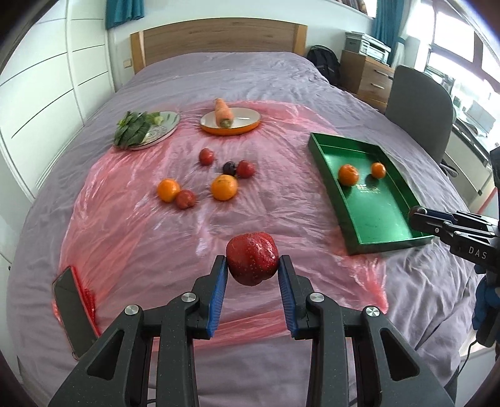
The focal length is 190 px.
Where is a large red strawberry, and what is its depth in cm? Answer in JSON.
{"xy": [252, 250], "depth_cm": 11.2}
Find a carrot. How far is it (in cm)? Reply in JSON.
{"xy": [222, 113], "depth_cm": 45.2}
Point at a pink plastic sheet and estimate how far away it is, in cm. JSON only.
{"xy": [131, 225], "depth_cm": 26.9}
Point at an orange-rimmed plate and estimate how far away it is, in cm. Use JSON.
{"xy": [246, 116], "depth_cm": 51.6}
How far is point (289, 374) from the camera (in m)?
0.157
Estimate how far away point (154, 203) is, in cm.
30.4
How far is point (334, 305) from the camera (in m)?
0.070
